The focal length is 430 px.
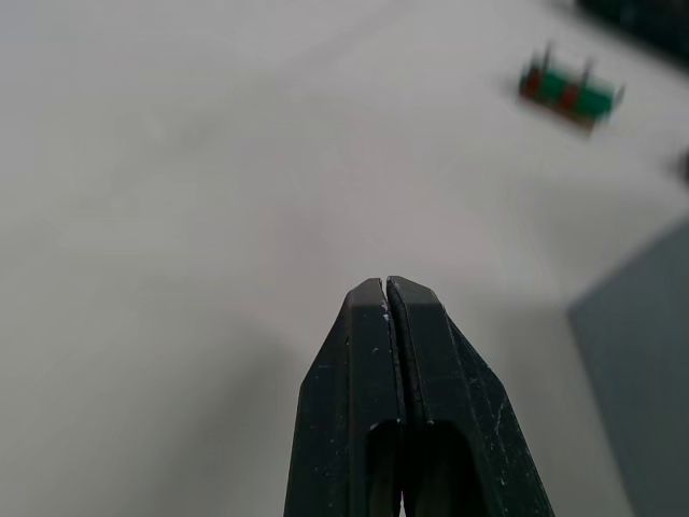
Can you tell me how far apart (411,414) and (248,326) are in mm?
64

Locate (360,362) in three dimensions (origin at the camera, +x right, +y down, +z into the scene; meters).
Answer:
(0.002, 0.016, 0.065)

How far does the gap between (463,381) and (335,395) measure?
0.062 feet

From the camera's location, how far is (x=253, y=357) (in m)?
0.107

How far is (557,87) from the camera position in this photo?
0.216 meters

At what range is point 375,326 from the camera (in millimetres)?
72

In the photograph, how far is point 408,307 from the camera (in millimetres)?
75

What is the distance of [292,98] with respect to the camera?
177mm

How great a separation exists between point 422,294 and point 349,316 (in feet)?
0.048

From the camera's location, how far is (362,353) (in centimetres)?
6.7

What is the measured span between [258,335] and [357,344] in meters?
0.050

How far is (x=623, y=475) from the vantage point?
11.3 cm

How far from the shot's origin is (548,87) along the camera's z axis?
216 mm

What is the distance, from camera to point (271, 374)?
10.5 cm

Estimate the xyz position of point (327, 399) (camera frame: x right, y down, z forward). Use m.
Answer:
(-0.002, 0.021, 0.063)

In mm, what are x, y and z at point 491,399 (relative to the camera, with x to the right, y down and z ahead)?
(22, 21, 62)

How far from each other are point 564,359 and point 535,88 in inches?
5.89
